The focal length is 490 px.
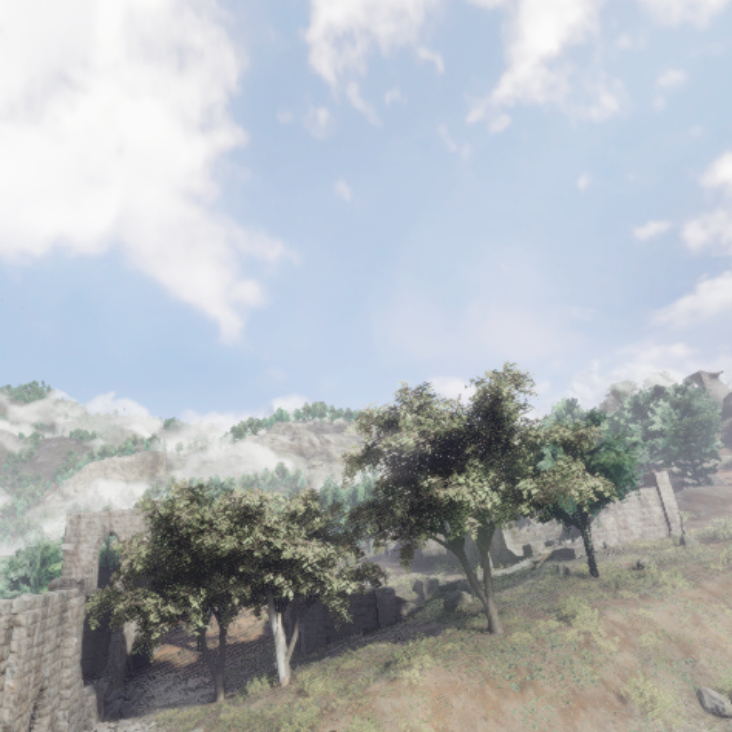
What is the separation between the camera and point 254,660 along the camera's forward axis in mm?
29589

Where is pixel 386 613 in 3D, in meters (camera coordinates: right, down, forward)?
(1.23, 15.83, 30.41)

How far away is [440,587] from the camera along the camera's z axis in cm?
3742

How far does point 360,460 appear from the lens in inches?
998

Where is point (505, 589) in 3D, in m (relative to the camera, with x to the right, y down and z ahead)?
(8.77, 14.47, 31.31)

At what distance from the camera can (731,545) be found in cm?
2845

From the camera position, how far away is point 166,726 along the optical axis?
20303 millimetres

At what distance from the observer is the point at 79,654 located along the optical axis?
64.3 feet

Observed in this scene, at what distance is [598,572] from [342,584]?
17339mm

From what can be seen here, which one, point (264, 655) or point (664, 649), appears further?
point (264, 655)

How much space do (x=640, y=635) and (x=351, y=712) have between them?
13.2 metres

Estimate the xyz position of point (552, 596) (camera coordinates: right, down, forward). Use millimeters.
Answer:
(9708, 12412, 26095)

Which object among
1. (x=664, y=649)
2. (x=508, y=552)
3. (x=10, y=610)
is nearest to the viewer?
(x=10, y=610)

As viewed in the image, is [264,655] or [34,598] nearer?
[34,598]

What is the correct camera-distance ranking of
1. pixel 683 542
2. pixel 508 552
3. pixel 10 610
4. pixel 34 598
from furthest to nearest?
pixel 508 552 → pixel 683 542 → pixel 34 598 → pixel 10 610

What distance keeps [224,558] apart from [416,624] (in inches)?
451

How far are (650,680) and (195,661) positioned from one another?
26.5 meters

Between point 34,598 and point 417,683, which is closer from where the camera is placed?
point 34,598

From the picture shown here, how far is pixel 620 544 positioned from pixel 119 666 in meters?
35.4

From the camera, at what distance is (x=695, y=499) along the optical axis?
46.8 metres

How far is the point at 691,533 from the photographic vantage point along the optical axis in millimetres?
39085

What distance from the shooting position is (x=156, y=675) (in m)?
29.3

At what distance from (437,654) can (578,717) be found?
5.23m
